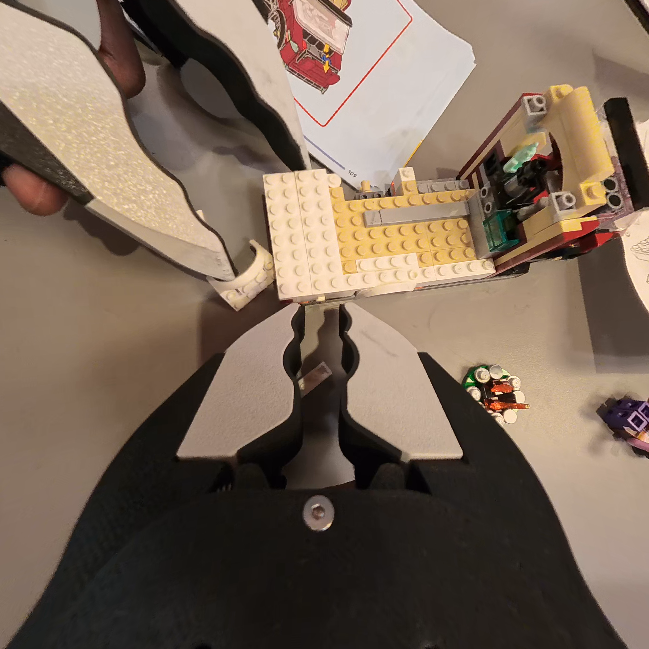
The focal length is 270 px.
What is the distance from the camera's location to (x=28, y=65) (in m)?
0.067

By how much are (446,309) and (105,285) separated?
0.612ft

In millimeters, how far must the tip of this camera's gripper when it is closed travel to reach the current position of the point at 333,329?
14

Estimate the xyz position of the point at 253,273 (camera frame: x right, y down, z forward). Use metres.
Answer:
(-0.034, -0.024, 0.130)

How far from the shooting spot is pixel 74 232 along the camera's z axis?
14.6 cm

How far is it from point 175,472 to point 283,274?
3.49 inches

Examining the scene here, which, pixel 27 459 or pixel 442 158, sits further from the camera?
pixel 442 158

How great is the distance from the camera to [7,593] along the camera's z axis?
0.395 ft

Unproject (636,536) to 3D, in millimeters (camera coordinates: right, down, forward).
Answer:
(170, 115, 148)

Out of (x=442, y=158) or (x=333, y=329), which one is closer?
(x=333, y=329)

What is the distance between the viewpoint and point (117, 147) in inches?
3.23

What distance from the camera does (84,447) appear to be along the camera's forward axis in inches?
5.18

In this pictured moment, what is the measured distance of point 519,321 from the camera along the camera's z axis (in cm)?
16.1

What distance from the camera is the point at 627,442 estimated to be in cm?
15.2

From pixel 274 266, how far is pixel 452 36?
0.667ft

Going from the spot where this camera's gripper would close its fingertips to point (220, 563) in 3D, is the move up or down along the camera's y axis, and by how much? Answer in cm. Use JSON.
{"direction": "down", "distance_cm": 4.7}

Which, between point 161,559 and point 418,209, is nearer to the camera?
point 161,559

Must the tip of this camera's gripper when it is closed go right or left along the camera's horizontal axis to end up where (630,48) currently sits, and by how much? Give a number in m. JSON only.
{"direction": "right", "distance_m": 0.222}

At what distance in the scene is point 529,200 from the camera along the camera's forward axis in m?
0.118

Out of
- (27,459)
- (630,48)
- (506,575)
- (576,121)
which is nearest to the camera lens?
(506,575)

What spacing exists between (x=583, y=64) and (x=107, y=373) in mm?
363

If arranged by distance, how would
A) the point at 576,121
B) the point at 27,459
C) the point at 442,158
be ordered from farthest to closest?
the point at 442,158 > the point at 27,459 > the point at 576,121

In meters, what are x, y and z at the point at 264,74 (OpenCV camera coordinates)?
(-0.024, -0.099, 0.108)

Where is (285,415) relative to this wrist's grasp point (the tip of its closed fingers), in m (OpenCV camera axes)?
(-0.009, 0.033, -0.072)

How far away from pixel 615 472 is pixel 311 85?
28.0cm

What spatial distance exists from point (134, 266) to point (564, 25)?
333 mm

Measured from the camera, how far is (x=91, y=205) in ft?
0.272
